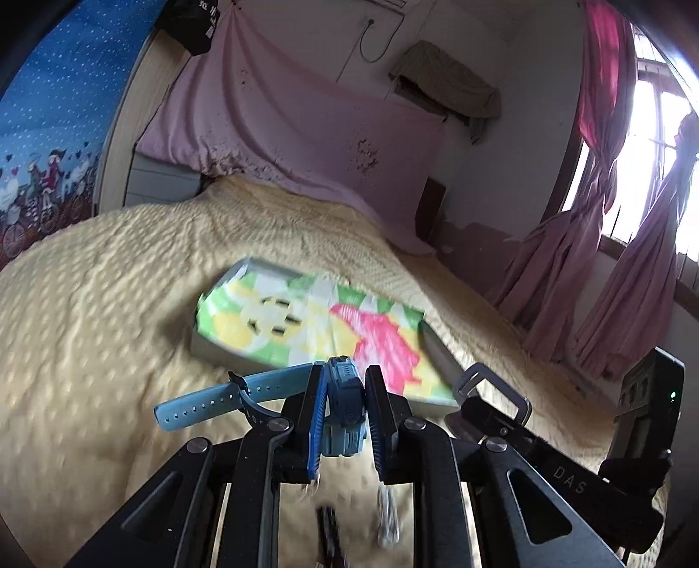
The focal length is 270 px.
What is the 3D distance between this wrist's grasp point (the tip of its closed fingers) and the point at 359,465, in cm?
12.3

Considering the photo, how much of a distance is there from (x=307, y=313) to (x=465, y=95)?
6.287ft

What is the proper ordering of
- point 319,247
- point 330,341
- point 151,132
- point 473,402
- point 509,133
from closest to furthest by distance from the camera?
point 473,402 < point 330,341 < point 319,247 < point 151,132 < point 509,133

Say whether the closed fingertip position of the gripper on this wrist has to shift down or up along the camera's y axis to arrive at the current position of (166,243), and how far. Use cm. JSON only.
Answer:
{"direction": "up", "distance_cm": 13.7}

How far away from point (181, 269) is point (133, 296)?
0.102 metres

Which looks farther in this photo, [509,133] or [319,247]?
[509,133]

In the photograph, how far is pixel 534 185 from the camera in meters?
1.059

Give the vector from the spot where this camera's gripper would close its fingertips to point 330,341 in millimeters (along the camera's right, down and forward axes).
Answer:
(-19, 15, 234)

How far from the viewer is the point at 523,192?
113.5 centimetres

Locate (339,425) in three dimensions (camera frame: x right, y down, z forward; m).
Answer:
(-0.003, 0.052, 0.108)

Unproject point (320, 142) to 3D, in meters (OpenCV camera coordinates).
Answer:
(-0.148, -0.971, 1.398)

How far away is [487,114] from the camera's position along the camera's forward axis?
4.385ft

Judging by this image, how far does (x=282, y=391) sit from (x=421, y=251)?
151.5 centimetres

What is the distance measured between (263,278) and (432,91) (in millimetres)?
1760

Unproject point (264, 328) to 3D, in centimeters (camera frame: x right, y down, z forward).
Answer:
(-9.8, 2.9, 32.0)

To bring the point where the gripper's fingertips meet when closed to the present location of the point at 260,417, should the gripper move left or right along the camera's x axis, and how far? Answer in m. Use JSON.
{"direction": "left", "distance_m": 0.037}

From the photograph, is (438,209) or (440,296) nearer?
(440,296)

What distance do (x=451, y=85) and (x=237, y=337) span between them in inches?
78.22

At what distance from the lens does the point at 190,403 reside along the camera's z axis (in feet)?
0.317

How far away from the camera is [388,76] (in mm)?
1310

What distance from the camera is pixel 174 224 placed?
0.433m

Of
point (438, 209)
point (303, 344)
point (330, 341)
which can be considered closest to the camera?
point (303, 344)

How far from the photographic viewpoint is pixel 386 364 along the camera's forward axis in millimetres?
367

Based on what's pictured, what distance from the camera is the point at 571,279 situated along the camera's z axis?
750 mm

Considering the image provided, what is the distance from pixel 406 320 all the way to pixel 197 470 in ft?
1.554

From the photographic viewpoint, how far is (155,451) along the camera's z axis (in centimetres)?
12.7

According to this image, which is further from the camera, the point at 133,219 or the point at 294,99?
the point at 294,99
